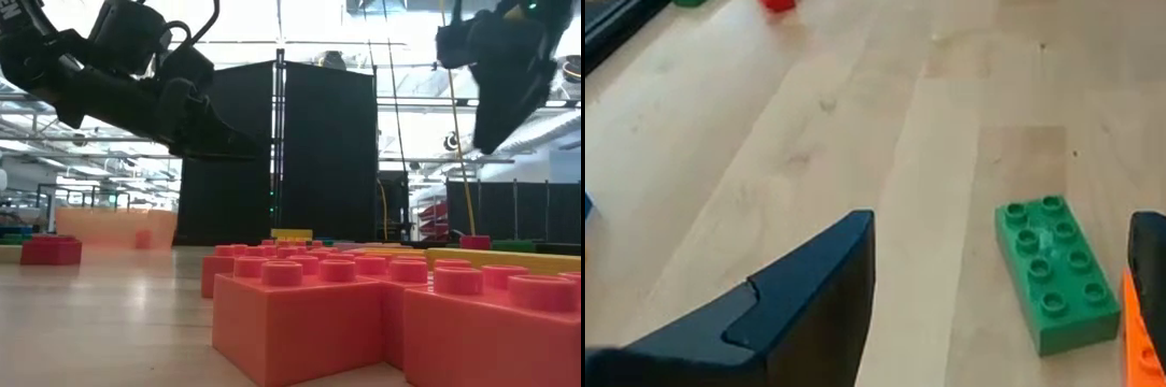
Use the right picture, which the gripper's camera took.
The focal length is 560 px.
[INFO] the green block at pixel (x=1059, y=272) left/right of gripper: Right.
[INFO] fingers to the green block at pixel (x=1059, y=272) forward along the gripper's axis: 9 cm.
